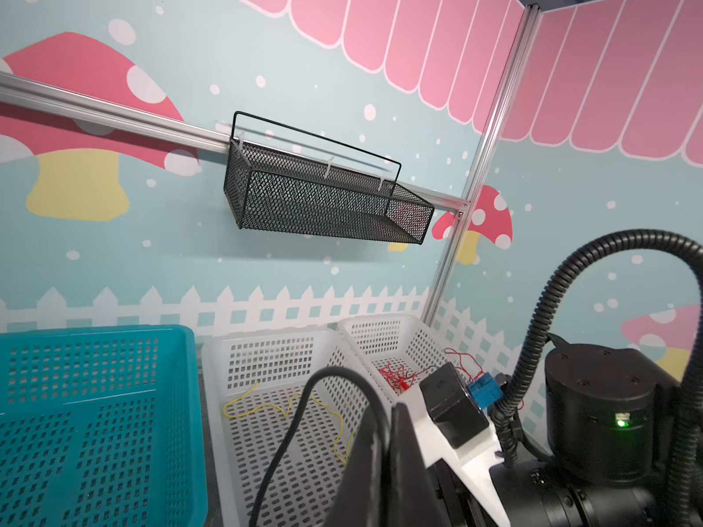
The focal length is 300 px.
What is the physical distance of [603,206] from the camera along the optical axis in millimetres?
596

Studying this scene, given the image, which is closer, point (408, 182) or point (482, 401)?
point (482, 401)

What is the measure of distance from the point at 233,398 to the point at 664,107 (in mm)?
987

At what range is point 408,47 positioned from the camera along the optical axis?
625mm

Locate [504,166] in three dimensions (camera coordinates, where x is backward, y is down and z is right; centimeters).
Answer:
(-79.5, -26.1, 44.2)

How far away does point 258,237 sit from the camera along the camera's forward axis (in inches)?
24.68

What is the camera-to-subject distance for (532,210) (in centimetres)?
72.7

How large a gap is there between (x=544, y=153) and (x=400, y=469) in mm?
864

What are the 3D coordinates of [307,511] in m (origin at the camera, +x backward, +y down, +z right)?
(-0.433, 0.325, -0.058)

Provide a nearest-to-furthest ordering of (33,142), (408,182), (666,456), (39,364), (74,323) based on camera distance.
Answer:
(666,456), (33,142), (39,364), (74,323), (408,182)

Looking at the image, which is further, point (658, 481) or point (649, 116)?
point (649, 116)

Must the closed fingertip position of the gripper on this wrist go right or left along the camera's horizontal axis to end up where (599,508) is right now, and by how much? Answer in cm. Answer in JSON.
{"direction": "right", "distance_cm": 14.2}

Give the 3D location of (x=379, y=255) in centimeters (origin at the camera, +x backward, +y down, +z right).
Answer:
(-80.6, -2.3, 8.4)

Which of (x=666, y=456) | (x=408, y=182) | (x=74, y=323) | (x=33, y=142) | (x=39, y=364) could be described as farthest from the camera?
(x=408, y=182)

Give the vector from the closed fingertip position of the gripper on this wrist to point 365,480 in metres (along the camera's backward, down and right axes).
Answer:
(0.027, -0.002, -0.006)

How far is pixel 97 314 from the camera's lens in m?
0.542

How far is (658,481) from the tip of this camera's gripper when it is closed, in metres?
0.199

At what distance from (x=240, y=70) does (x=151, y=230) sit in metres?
0.292

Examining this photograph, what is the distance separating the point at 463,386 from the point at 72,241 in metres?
0.589

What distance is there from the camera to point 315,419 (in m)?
0.573

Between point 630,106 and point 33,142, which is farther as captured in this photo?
point 630,106

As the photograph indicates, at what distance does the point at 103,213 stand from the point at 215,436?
0.360m

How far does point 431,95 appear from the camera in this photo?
698mm

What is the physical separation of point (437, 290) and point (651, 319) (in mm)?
526

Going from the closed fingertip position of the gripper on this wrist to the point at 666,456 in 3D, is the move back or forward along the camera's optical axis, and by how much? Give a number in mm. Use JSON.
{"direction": "forward", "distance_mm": 57}

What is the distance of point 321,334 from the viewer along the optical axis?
2.176 feet

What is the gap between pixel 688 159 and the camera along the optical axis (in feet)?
1.585
